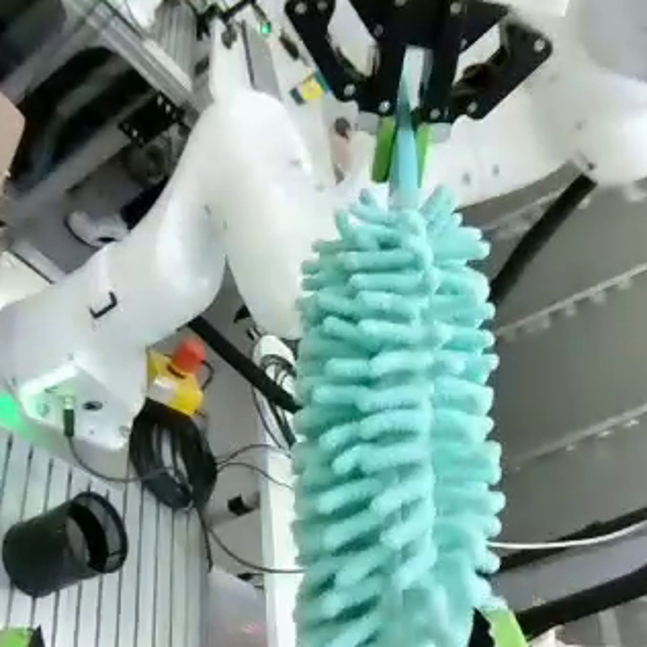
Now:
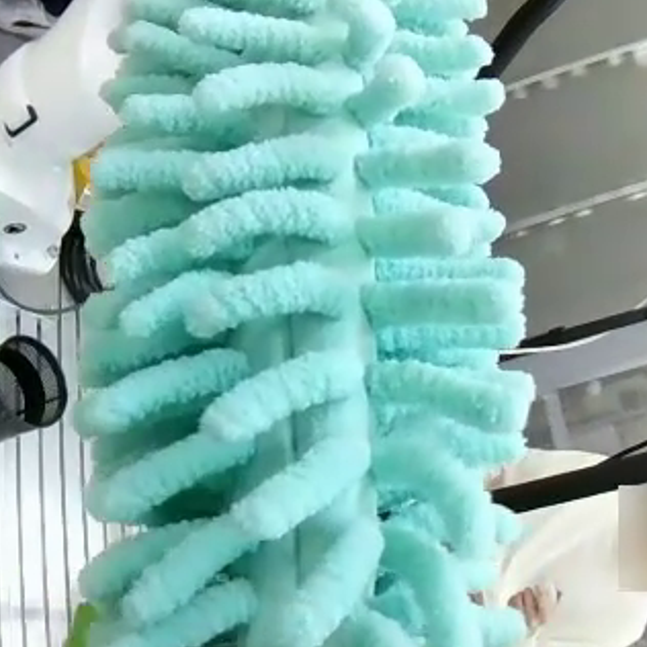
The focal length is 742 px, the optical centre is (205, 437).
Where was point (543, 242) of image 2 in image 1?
[592, 454]
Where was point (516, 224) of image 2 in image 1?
[565, 438]
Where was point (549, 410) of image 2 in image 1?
[605, 628]
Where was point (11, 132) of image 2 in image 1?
[95, 314]
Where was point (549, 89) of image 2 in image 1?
[598, 303]
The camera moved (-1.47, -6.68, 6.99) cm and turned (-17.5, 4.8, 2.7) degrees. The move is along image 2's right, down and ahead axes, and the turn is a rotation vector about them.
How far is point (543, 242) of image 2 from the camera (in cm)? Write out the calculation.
In image 1: (592, 454)
Lens distortion: too large to triangulate
Depth ≈ 249.1 cm
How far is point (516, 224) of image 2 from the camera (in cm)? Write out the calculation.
In image 1: (565, 438)
Lens distortion: too large to triangulate
Depth ≈ 254.2 cm
